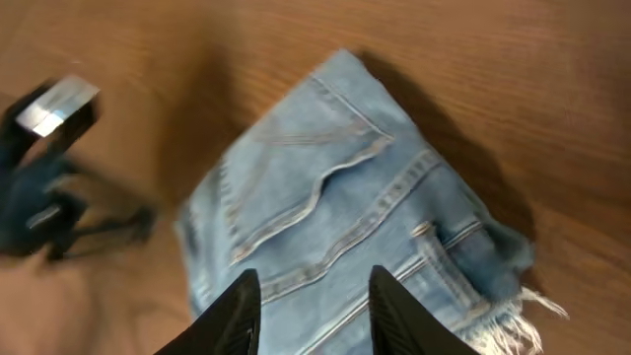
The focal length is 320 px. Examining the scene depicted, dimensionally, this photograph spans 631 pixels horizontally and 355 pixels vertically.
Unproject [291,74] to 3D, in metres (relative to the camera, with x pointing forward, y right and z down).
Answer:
(0.328, -0.022, -0.104)

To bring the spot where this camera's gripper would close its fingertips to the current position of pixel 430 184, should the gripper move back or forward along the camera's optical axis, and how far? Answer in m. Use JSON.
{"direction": "forward", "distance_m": 0.108}

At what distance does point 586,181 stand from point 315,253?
0.189 metres

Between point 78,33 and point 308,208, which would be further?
point 78,33

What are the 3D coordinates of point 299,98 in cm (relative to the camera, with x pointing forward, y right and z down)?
(26.3, -1.1, -6.4)

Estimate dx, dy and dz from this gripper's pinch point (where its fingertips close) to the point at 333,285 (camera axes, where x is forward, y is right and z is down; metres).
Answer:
(0.127, 0.015, 0.041)

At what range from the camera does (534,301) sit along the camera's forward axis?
205 millimetres

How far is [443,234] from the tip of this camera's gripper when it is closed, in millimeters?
128

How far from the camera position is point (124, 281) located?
33.9 cm

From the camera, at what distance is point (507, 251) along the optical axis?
0.683ft

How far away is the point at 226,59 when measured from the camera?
36.9cm

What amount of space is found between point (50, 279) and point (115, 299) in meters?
0.118

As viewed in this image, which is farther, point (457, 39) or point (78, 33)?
point (78, 33)

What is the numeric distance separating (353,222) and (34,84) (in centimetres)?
60.1

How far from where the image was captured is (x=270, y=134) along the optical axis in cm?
26.3

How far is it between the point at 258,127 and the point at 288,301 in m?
0.140

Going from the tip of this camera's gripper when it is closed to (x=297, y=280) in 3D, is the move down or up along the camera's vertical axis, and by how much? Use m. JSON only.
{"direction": "down", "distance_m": 0.040}

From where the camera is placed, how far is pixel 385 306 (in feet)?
0.247

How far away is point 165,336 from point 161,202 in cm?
13.5

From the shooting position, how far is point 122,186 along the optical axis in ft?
1.241

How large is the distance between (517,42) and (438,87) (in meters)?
0.067

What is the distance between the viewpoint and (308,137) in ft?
0.810

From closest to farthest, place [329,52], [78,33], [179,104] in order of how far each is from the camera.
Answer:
[329,52], [179,104], [78,33]

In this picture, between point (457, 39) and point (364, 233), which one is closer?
point (364, 233)

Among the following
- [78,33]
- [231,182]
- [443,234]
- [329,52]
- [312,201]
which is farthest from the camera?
[78,33]

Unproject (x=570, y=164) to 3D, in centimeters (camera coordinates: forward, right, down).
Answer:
(21.8, 17.7, -0.8)

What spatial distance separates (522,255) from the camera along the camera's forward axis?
0.211 meters
